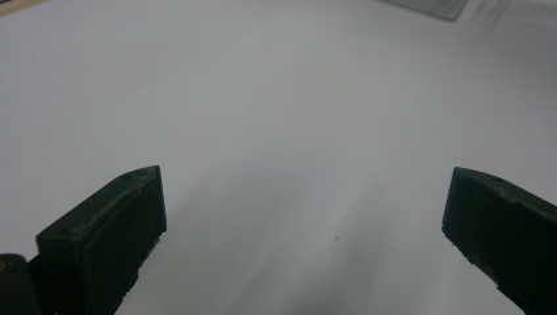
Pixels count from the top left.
Give the depth of the surface at (512,276) relative to the camera. [millimetres]
70 millimeters.
what is distance of the surface at (393,299) to the camera
[millimetres]
135 millimeters.
How far is the surface at (400,47) away from the surface at (191,50) (millimetres)?
191 millimeters.
